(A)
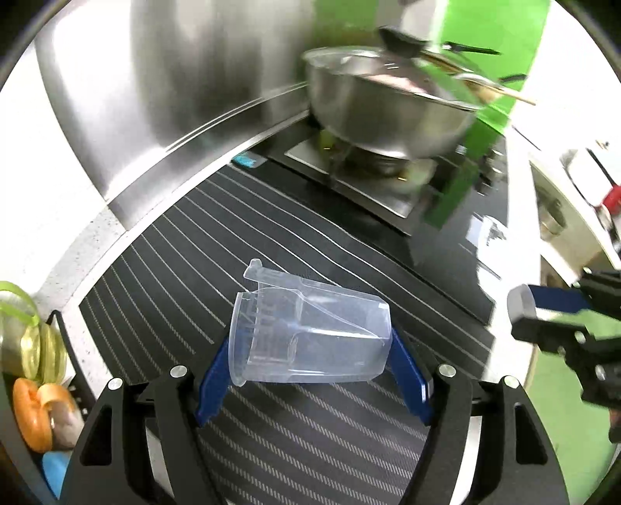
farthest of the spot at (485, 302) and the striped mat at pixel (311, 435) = The spot at (485, 302)
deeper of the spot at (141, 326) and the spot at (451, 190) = The spot at (451, 190)
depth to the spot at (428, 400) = 0.06 m
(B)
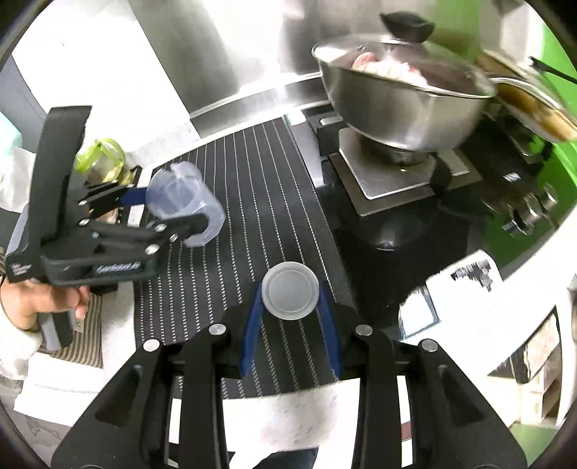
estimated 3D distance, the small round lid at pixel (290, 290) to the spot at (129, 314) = 0.30 m
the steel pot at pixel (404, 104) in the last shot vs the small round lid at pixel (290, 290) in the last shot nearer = The small round lid
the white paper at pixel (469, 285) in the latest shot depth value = 0.19 m
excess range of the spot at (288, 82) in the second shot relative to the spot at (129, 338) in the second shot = 0.12 m
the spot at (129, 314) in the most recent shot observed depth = 0.26 m
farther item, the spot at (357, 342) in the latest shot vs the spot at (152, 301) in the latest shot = The spot at (152, 301) in the latest shot
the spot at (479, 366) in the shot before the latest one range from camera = 0.20 m
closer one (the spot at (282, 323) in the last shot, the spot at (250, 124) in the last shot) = The spot at (282, 323) in the last shot
